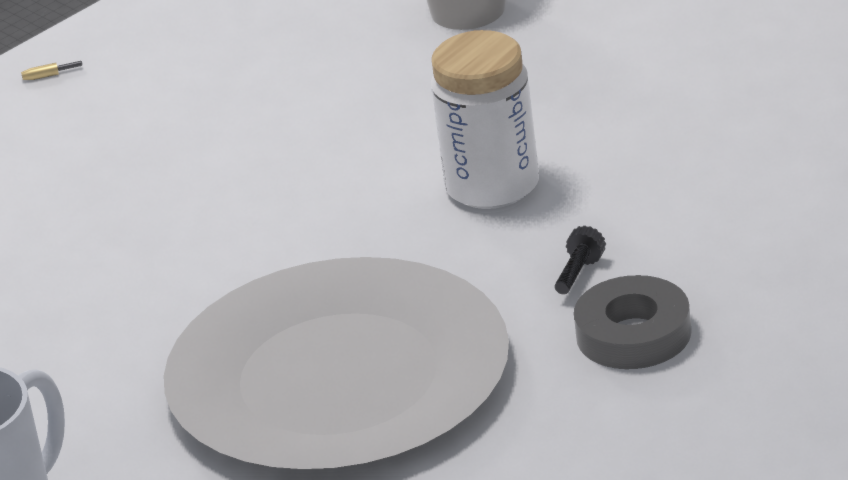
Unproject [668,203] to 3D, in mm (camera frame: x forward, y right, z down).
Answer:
(2118, 158, -24)

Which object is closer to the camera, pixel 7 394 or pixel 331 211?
pixel 7 394

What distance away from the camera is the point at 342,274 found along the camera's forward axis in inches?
81.58

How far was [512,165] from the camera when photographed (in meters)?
2.11

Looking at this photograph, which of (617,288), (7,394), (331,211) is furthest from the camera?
(331,211)

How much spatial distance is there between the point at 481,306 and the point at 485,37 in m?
0.19

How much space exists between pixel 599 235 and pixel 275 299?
208 millimetres

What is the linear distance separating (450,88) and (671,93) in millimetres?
205

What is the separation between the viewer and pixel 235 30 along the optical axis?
7.742ft

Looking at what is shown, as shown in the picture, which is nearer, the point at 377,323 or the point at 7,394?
the point at 7,394

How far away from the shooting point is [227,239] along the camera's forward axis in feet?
7.03

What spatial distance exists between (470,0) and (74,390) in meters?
0.46

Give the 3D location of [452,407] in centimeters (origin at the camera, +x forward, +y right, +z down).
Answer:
(194.7, 1.7, 10.0)

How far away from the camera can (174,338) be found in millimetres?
2058

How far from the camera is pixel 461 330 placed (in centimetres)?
201.2

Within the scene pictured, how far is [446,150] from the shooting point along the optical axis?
6.952ft

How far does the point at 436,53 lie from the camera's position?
6.895 feet
